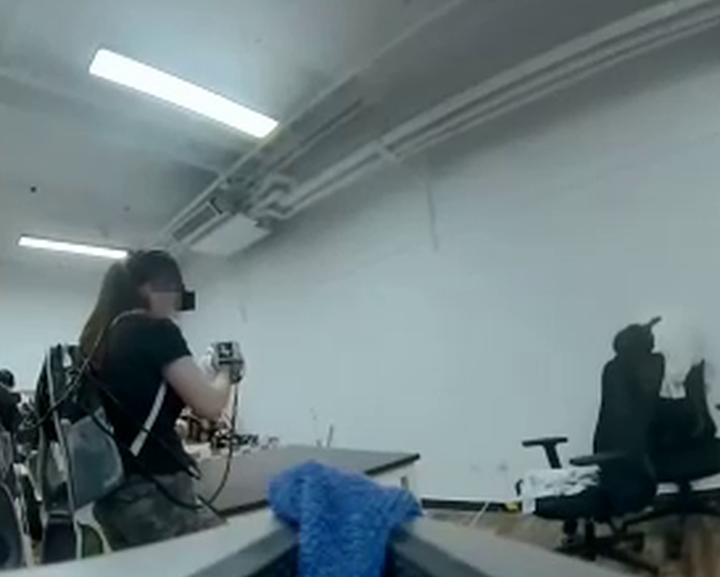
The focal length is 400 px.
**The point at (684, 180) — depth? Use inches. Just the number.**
81.6

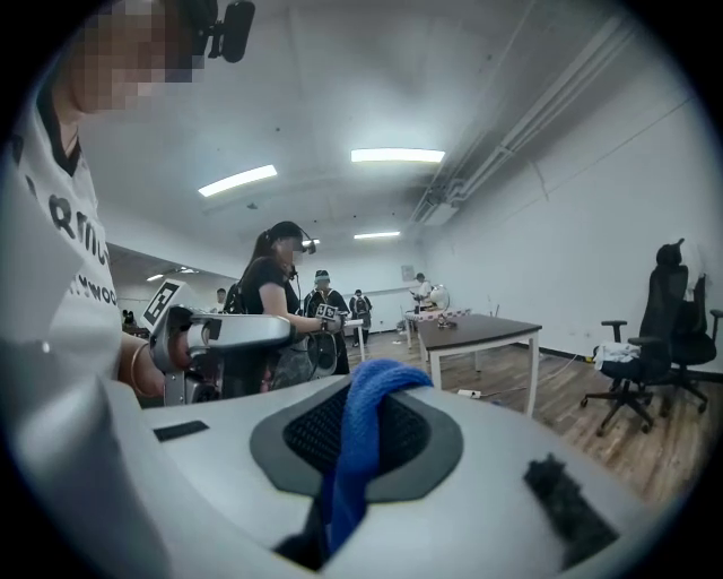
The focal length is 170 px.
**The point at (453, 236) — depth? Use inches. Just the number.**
154.1

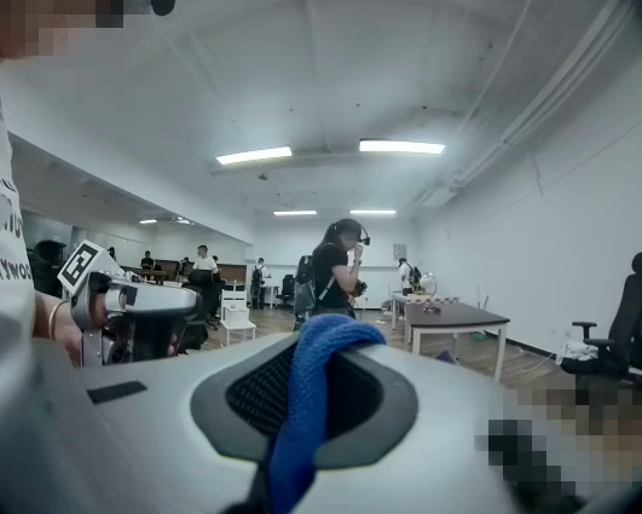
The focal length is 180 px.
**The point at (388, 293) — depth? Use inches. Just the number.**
229.8

